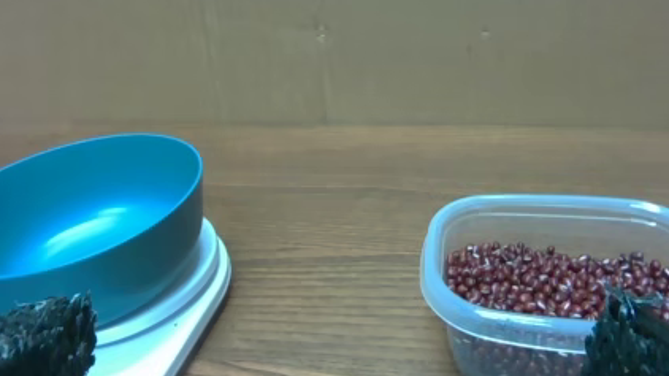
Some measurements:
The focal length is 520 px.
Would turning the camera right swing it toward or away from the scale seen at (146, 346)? away from
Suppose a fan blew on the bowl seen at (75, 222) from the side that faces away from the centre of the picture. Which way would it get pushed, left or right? right
